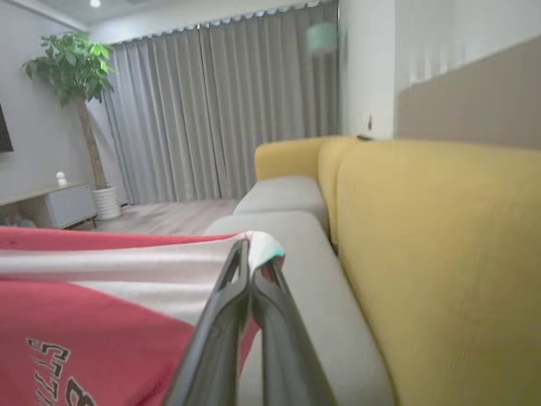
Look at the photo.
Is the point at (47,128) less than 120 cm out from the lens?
No
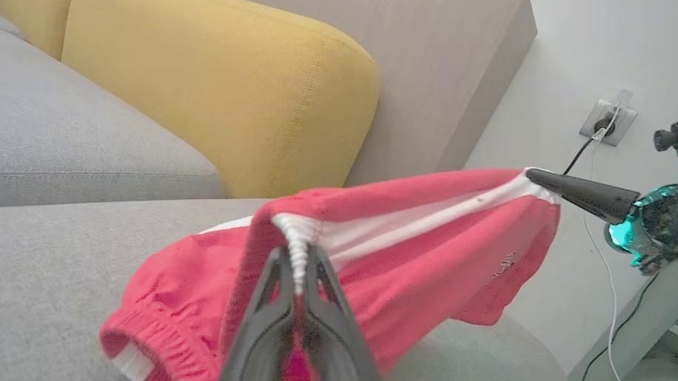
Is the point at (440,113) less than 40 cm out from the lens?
No
